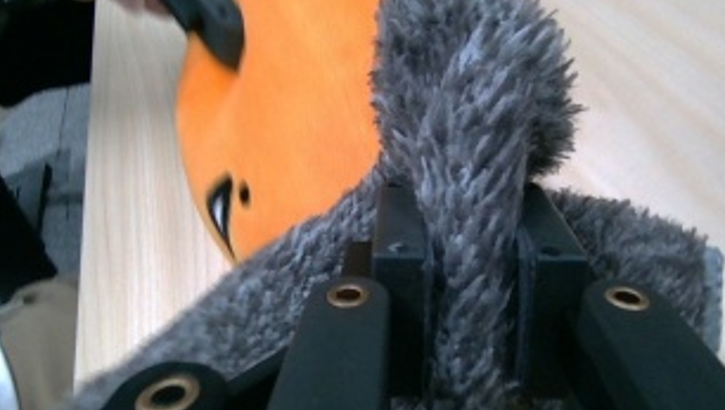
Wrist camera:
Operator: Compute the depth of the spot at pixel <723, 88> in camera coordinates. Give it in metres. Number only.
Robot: 0.232
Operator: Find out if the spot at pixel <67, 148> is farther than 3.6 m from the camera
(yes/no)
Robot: no
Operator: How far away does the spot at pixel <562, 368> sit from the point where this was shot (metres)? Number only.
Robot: 0.073
